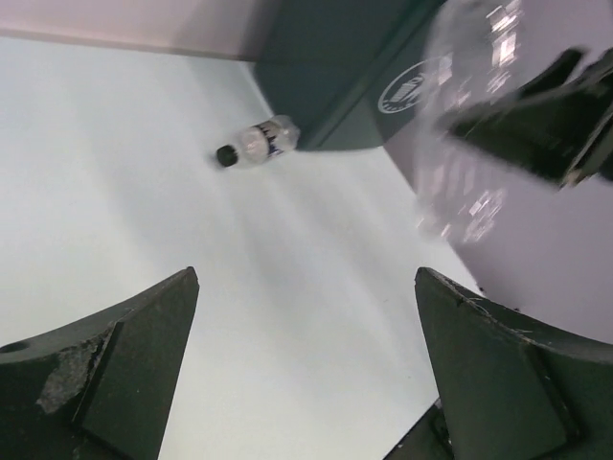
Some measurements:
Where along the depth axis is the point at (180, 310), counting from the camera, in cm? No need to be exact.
about 13 cm

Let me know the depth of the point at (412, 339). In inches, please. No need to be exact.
about 24 in

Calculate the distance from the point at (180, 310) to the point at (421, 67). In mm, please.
about 577 mm

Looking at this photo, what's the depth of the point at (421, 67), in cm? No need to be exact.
about 58 cm

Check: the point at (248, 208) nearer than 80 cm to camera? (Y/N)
Y

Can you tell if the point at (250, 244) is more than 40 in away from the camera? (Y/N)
N

